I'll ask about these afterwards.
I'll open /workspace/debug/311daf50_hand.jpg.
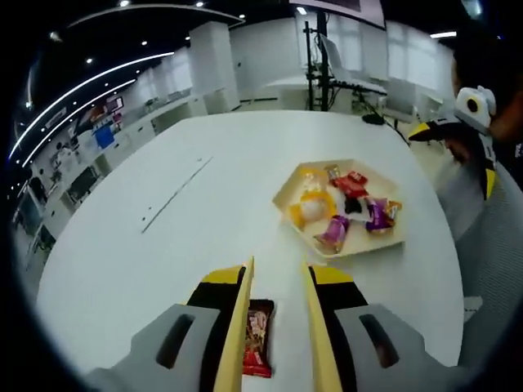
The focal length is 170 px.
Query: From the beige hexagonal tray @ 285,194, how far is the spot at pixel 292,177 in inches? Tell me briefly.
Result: Looks like 1.5 inches.
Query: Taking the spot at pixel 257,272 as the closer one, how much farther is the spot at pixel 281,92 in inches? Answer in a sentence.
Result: The spot at pixel 281,92 is 69.7 inches farther back.
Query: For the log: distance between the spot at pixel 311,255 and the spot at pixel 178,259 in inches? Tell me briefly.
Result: ~7.8 inches
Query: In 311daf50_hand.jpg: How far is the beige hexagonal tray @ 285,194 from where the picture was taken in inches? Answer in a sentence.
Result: The camera is 10.9 inches from the beige hexagonal tray @ 285,194.
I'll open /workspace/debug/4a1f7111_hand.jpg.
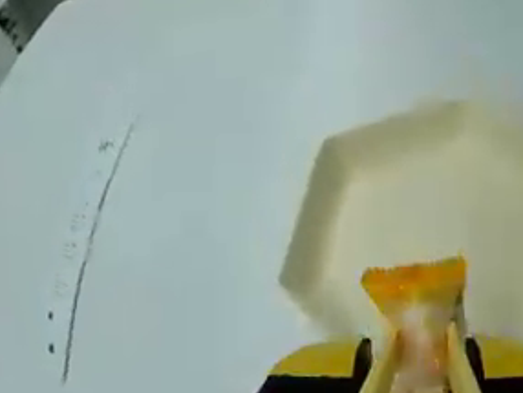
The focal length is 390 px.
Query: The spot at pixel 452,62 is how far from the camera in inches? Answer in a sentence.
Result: That's 12.5 inches.
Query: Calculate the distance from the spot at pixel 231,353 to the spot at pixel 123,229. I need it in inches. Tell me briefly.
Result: Just about 6.7 inches.
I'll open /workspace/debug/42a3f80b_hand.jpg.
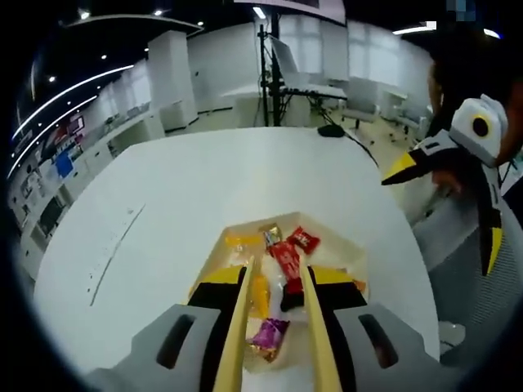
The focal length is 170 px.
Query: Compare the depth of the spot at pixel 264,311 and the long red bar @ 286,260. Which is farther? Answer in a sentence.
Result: It would be the long red bar @ 286,260.
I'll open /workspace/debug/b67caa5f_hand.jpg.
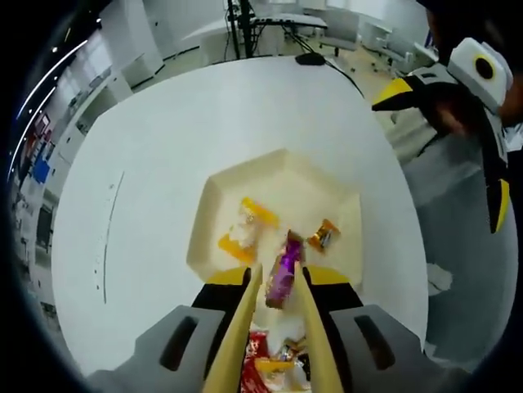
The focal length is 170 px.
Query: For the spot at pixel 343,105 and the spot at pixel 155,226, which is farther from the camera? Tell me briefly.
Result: Probably the spot at pixel 343,105.
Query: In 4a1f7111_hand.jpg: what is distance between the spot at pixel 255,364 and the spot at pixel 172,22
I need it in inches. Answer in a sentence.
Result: The distance is about 18.9 inches.
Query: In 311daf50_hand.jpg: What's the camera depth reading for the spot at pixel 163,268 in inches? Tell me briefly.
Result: 8.3 inches.
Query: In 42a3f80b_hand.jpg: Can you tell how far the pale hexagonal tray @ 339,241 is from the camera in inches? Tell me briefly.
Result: Roughly 8.4 inches.
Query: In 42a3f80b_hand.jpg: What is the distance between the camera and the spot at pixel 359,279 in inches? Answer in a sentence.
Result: Its depth is about 6.8 inches.
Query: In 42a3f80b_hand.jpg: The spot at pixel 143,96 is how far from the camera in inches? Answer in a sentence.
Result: The camera is 120.0 inches from the spot at pixel 143,96.
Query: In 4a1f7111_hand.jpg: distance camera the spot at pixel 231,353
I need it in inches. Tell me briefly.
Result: Depth: 10.8 inches.
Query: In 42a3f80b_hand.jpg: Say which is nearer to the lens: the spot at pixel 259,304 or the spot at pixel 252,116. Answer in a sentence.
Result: The spot at pixel 259,304 sits closer.
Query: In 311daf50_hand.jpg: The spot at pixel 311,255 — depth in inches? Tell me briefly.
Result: About 8.5 inches from the camera.
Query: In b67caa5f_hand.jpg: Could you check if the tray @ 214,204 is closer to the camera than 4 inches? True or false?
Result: False.
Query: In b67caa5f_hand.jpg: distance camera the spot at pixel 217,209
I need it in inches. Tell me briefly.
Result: 8.8 inches.
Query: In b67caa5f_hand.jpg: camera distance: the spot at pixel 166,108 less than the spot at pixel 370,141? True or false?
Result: False.
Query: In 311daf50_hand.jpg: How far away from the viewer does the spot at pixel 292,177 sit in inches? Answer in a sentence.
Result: It's 11.7 inches away.
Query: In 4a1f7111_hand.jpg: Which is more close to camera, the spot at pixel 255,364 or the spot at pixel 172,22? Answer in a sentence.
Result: The spot at pixel 255,364 is closer.
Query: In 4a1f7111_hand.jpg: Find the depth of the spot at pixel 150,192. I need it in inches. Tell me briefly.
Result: Close to 14.9 inches.
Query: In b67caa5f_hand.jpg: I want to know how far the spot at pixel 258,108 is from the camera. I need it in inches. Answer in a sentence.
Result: The spot at pixel 258,108 sits about 12.7 inches away.
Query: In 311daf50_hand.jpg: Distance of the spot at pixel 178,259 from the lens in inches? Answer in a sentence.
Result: I'd estimate 8.8 inches.
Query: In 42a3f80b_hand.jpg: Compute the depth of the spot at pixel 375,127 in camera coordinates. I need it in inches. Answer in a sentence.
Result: The camera is 108.4 inches from the spot at pixel 375,127.
